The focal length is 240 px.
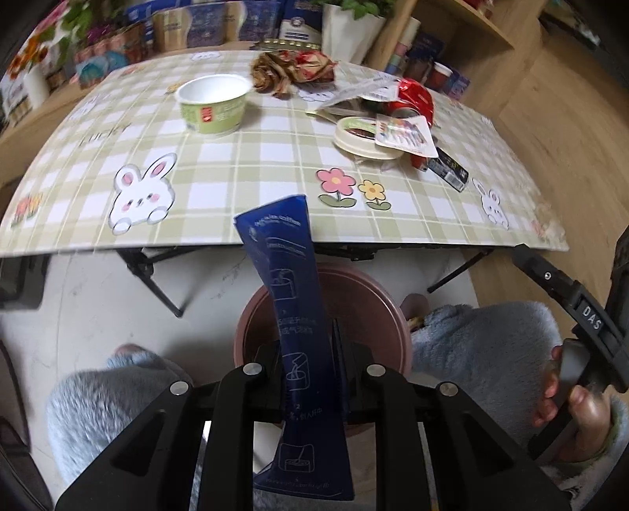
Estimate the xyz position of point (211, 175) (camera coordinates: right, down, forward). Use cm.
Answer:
(-9.7, -8.2, 20.8)

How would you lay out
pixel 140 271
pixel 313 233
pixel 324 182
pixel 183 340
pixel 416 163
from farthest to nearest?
pixel 183 340, pixel 140 271, pixel 416 163, pixel 324 182, pixel 313 233

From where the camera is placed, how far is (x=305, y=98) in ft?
1.024

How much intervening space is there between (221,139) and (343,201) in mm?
155

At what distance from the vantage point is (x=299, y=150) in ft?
0.814

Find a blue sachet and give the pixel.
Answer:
(289, 299)

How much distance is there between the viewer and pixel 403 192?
0.844 feet

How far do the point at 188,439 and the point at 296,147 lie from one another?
0.271 m

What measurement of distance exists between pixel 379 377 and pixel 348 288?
1.086 feet

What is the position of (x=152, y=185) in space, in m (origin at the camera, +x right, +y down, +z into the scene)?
(-0.156, -0.074, 0.190)

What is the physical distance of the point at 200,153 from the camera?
21.9 centimetres

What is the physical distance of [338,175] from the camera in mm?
243

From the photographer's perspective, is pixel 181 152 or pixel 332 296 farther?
pixel 332 296

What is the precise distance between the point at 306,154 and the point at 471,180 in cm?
28.2

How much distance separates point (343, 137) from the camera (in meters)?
0.242

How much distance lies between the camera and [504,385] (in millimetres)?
223

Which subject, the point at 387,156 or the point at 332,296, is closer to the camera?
the point at 387,156

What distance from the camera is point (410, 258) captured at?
0.840 metres
